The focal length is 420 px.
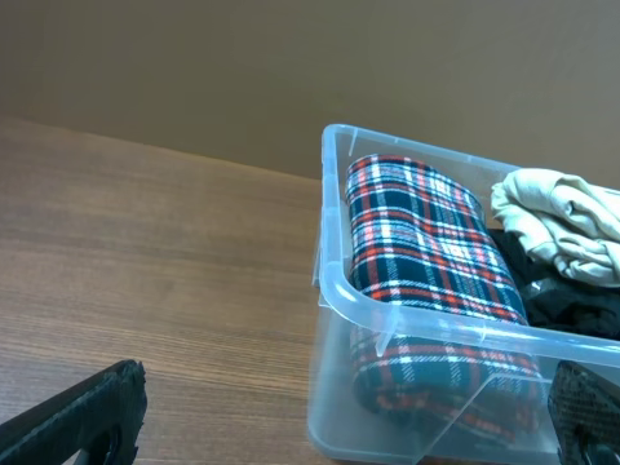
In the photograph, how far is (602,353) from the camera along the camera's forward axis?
0.189 m

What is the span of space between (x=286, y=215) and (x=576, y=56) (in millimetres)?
437

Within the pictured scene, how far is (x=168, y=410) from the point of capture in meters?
0.274

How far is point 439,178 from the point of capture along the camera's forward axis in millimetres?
364

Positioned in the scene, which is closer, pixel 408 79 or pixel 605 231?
pixel 605 231

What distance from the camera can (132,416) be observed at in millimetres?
94

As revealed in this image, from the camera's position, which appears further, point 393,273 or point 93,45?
point 93,45

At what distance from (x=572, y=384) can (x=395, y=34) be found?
52.6 cm

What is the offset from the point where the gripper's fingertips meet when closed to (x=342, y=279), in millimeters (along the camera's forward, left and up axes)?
(102, -7, 12)

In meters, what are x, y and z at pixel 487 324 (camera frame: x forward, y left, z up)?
(0.188, -0.083, -0.043)

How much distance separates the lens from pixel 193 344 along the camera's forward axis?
0.322 metres

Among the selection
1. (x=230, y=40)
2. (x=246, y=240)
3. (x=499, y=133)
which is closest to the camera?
(x=246, y=240)

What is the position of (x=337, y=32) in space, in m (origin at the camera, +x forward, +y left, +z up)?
(0.525, -0.036, 0.251)

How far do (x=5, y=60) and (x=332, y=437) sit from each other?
0.606 metres

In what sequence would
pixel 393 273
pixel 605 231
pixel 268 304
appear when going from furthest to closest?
pixel 268 304 > pixel 605 231 > pixel 393 273

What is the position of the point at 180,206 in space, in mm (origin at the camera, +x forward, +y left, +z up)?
(488, 144, 30)

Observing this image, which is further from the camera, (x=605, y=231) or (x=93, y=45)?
(x=93, y=45)

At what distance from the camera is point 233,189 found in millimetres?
548

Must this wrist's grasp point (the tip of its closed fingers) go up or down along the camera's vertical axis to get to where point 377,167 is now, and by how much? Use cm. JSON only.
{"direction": "up", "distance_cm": 8.9}

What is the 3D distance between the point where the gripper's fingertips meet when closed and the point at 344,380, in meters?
0.129

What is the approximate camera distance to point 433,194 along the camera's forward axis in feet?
1.128

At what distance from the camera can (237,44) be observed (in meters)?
0.540

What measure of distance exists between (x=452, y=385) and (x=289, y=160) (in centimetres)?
46.9

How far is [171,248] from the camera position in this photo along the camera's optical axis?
0.416m

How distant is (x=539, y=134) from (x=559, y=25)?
0.146 m

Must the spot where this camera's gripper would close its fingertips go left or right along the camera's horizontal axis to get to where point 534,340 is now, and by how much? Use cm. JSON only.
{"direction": "right", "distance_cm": 9.6}

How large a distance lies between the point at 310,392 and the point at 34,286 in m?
0.229
